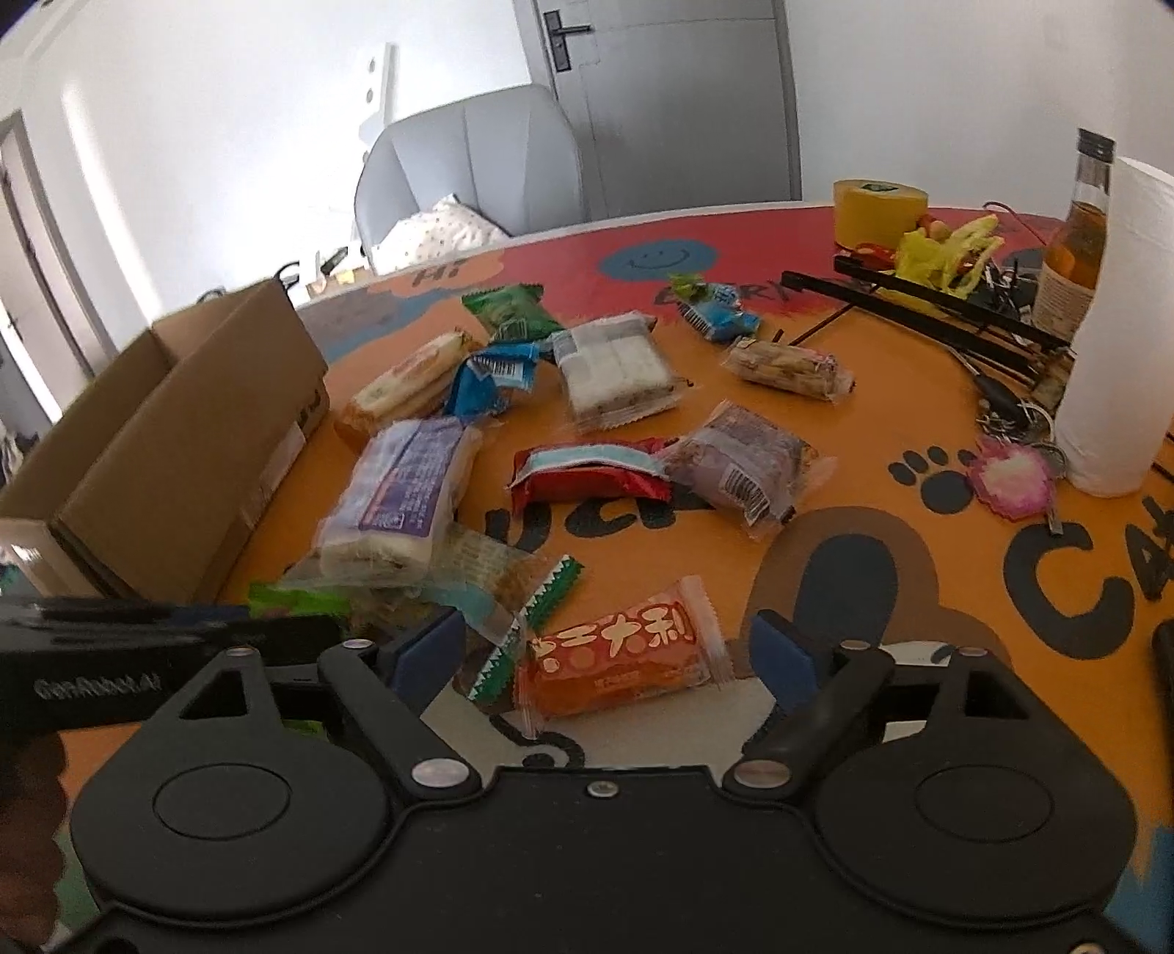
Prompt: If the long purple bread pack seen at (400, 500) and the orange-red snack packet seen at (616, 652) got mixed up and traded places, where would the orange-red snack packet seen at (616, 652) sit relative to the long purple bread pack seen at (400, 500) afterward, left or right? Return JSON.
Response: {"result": "left"}

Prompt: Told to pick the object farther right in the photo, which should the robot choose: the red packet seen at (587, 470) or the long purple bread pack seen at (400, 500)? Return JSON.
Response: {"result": "the red packet"}

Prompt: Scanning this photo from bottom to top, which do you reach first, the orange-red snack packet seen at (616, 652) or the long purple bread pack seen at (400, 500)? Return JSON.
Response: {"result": "the orange-red snack packet"}

